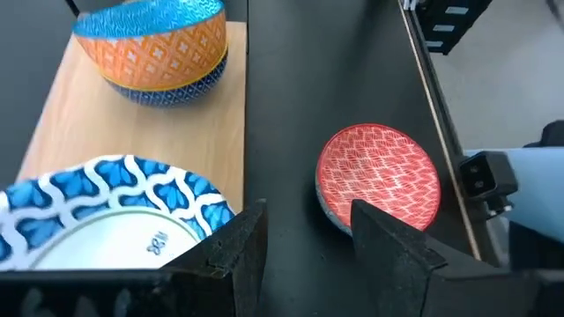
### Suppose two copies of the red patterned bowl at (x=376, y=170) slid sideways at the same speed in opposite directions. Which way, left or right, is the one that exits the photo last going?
left

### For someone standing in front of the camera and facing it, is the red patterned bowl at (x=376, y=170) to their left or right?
left

